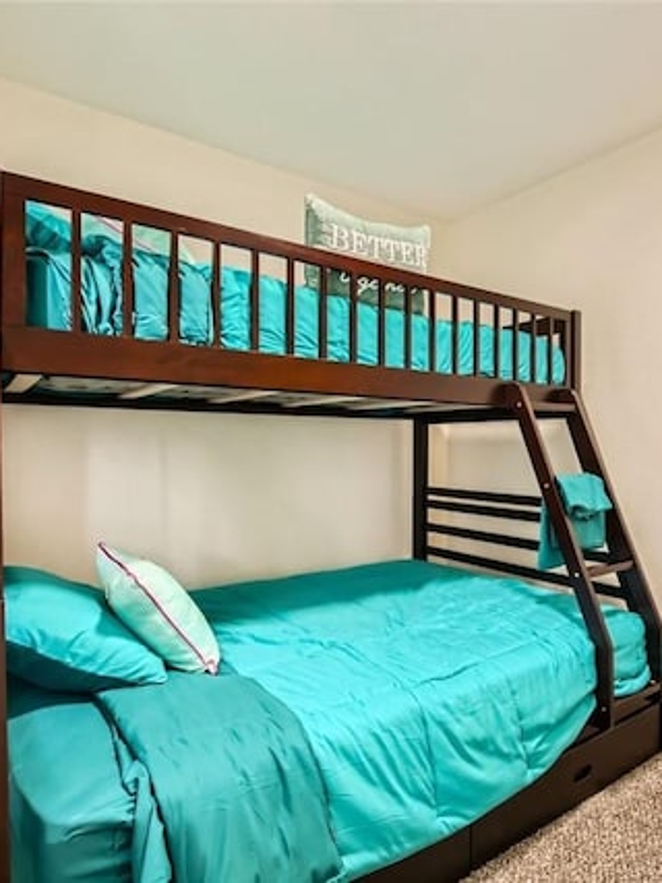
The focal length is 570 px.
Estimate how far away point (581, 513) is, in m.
2.098
